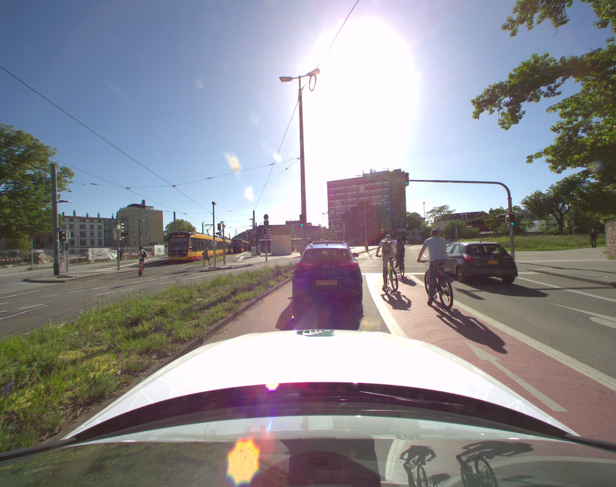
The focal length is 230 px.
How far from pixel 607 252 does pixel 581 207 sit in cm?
825

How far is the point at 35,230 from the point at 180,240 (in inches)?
1144

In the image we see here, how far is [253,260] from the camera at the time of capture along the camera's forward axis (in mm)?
24042

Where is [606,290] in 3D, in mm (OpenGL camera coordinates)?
(8561, -1404, -6713)

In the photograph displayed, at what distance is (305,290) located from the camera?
5437mm

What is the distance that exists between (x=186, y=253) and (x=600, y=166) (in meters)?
30.6

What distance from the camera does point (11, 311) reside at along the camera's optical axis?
621 cm

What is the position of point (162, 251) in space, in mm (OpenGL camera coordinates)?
(-34558, -2243, -53063)

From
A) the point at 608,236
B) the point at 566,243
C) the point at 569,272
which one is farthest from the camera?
the point at 566,243

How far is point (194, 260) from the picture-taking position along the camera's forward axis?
26.8m

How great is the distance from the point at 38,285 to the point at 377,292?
52.9 feet

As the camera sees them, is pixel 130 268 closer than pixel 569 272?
No

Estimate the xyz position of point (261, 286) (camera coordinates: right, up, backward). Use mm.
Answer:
(-1602, -1377, -7310)

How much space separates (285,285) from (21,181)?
160ft

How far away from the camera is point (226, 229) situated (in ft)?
64.7

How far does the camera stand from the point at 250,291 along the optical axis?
669cm

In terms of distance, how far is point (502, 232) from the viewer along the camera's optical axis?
71.1 m

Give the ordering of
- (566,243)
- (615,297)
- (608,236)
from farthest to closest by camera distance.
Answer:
(566,243) > (608,236) > (615,297)

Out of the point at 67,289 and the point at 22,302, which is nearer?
the point at 22,302

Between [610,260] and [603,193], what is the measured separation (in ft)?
12.4

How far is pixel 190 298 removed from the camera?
5.69 m

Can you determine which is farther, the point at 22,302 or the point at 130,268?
the point at 130,268

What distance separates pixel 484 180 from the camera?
1511 centimetres
